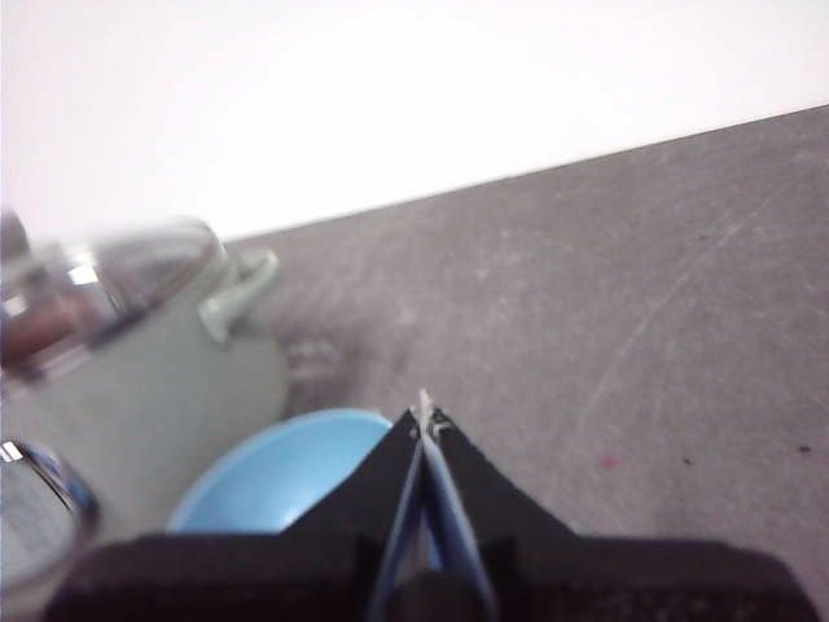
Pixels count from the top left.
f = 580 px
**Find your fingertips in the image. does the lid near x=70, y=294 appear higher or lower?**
Higher.

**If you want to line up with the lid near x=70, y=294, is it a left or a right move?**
Left.

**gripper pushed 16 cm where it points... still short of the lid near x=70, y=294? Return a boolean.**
True

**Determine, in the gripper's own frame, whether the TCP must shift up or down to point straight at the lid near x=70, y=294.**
Down.

